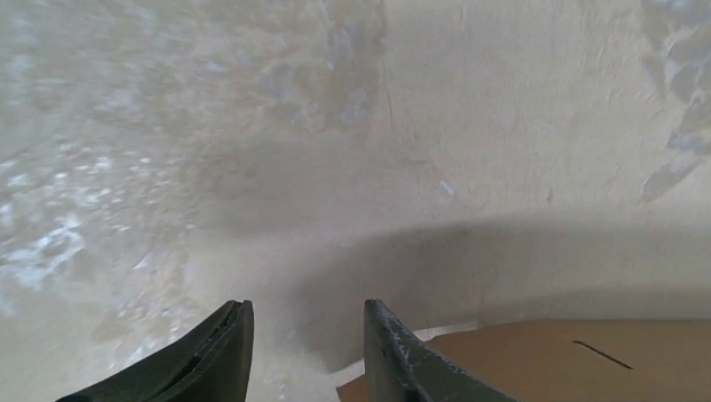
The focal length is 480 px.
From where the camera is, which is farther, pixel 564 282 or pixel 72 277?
pixel 564 282

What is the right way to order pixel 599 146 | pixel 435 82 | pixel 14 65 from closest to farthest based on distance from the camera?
1. pixel 14 65
2. pixel 435 82
3. pixel 599 146

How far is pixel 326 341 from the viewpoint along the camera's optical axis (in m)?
0.218

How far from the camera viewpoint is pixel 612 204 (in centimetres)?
24.5

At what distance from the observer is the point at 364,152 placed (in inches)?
8.30

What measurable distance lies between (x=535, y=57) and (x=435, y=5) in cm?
5.3

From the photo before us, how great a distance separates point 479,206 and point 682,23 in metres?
0.131

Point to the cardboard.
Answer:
(591,359)

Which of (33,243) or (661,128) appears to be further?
(661,128)

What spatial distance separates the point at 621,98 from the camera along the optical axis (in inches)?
9.37

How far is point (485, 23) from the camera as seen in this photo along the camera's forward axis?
0.710 feet

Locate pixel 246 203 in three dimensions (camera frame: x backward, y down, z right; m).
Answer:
(-0.201, 0.001, -0.046)

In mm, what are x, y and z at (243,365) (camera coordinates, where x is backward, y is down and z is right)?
(-126, 44, -30)

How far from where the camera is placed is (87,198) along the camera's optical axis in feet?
0.609

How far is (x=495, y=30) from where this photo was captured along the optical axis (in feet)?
0.715

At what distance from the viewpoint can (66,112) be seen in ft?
0.591

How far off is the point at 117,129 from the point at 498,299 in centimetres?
18.7
